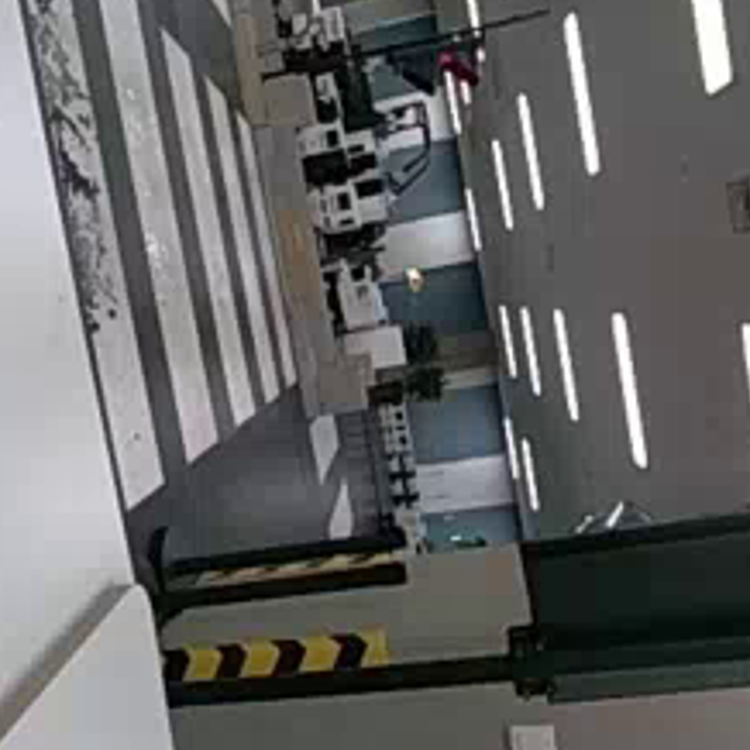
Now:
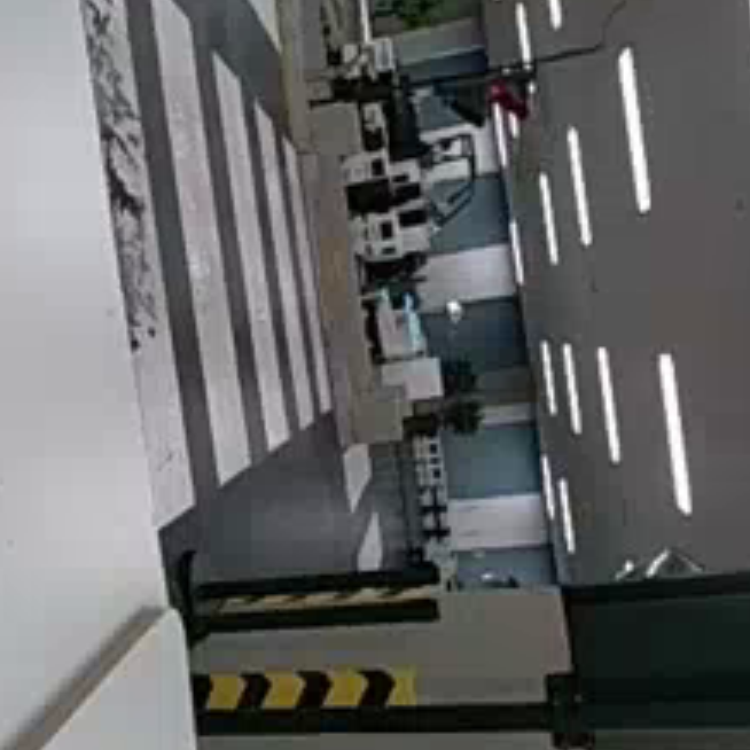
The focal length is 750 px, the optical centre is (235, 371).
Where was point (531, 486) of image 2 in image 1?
[496, 448]
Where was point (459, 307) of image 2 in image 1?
[418, 275]
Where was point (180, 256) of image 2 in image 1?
[138, 240]
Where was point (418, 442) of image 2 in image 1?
[383, 410]
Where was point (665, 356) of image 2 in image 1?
[618, 315]
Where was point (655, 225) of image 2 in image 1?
[605, 187]
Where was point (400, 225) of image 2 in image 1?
[357, 195]
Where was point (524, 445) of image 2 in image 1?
[488, 408]
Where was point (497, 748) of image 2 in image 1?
[466, 701]
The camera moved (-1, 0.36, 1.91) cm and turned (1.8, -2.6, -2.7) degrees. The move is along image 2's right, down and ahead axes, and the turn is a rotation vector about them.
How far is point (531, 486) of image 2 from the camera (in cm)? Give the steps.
Same point in image 1: (496, 448)
Lens distortion: small
Without the rotation = (496, 448) rotated by (-1.8, 2.6, 2.7) degrees = (531, 487)
Parallax in y = 487 - 486 = 1 px, too small to triangulate
Depth ≈ 1131.4 cm
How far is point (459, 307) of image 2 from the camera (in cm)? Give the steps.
Same point in image 1: (418, 275)
Lens distortion: small
Without the rotation = (418, 275) rotated by (-1.8, 2.6, 2.7) degrees = (458, 307)
Parallax in x = 458 - 459 = -1 px, too small to triangulate
Depth ≈ 1131.1 cm
